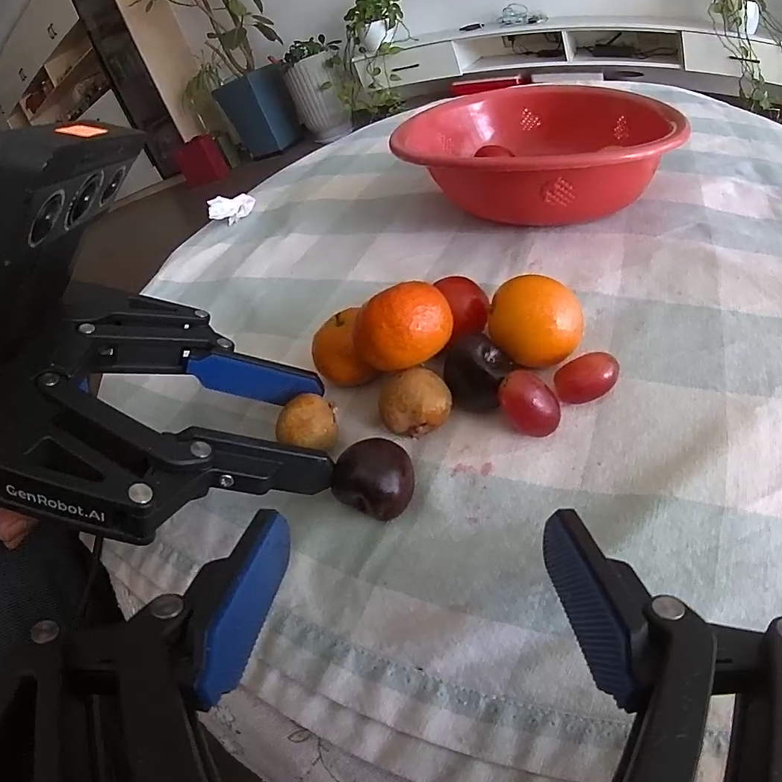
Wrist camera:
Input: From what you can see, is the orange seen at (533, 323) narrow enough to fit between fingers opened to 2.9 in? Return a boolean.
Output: True
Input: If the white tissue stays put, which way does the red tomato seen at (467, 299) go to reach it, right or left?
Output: Left.
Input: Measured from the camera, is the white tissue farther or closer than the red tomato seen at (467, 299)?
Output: Farther.
